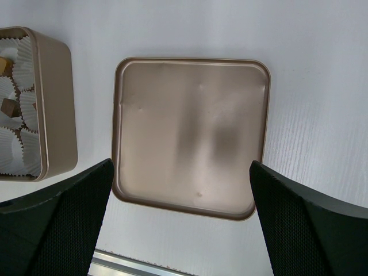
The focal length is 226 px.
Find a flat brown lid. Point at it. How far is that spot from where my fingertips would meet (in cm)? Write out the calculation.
Where the fingertips would meet: at (180, 165), depth: about 14.9 cm
Flat brown lid: at (191, 135), depth: about 27.5 cm
Forward = object depth - fingertip depth = 27.5 - 14.9 = 12.6 cm
Right of the fingertips: about 1.1 cm
Down from the fingertips: about -2.1 cm
Straight-line distance = sqrt(forward^2 + right^2 + down^2) = sqrt(12.6^2 + 1.1^2 + (-2.1)^2) = 12.8 cm
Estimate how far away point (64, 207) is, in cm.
8.9
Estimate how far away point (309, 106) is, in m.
0.244
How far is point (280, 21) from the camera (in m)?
0.244
